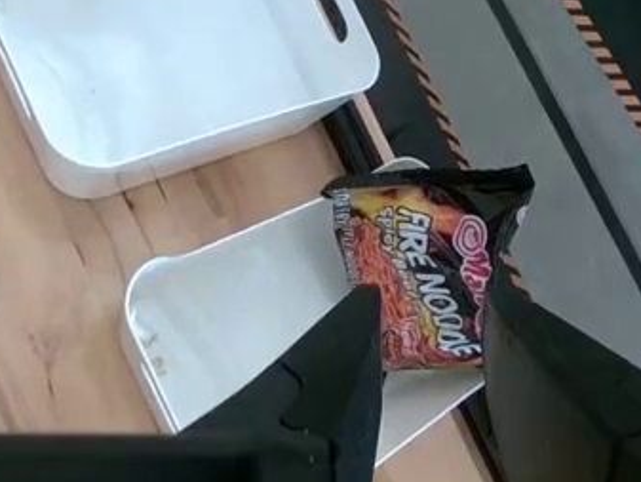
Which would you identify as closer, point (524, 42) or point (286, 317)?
point (286, 317)

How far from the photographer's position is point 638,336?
67.47 inches

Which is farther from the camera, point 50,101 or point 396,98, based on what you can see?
point 396,98

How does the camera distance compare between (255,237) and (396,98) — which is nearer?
(255,237)

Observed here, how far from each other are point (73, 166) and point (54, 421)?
13.5cm

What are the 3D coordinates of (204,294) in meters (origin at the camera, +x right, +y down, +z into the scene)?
(-0.067, 0.031, 0.372)

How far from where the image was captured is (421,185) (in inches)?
12.93

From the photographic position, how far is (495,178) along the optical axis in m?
0.303

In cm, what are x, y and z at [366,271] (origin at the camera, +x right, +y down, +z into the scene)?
(2.7, 1.7, 35.9)

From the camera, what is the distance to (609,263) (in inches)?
68.40

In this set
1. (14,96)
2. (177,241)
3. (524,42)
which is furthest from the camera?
(524,42)

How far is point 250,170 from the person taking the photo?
409 millimetres

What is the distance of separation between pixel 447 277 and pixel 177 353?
158 millimetres

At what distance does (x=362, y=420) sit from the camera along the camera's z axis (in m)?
0.075

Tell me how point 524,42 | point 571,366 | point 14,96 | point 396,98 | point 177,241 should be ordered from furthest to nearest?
1. point 524,42
2. point 396,98
3. point 177,241
4. point 14,96
5. point 571,366

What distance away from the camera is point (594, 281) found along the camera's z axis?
1.695 m

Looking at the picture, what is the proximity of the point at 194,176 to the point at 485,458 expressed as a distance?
0.274 meters

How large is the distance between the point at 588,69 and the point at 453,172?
6.133ft

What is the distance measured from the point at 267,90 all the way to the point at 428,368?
0.214 m

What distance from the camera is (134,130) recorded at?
0.373m

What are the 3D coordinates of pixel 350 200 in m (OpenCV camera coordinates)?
(0.018, -0.023, 0.351)

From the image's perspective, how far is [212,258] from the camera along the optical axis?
37.9 centimetres

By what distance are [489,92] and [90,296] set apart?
1552mm
